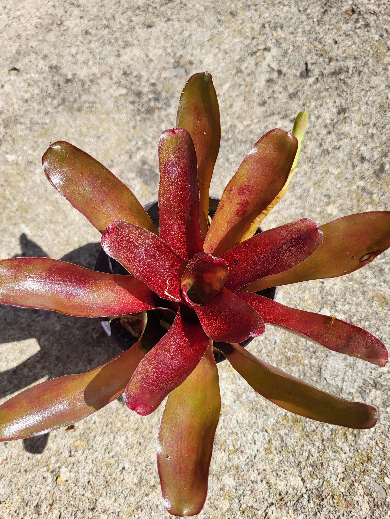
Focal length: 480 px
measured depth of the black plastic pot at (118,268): 42.7cm
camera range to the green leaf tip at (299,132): 37.2cm
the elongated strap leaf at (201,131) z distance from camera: 34.4cm
